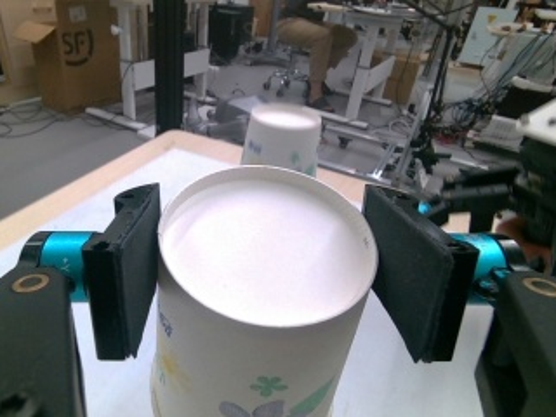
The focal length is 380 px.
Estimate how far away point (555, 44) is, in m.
2.287
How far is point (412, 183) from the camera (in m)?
1.798
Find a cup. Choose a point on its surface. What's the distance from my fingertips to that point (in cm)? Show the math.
Where the fingertips would meet: at (259, 233), depth ≈ 11.4 cm
Cup: at (266, 244), depth ≈ 9.6 cm
Forward = object depth − fingertip depth = 9.6 − 11.4 = -1.8 cm
Right of the fingertips ≈ 0.0 cm
Down from the fingertips ≈ 0.2 cm
Distance = √(forward² + right² + down²) = √((-1.8)² + 0.0² + 0.2²) = 1.8 cm
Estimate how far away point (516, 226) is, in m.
0.299
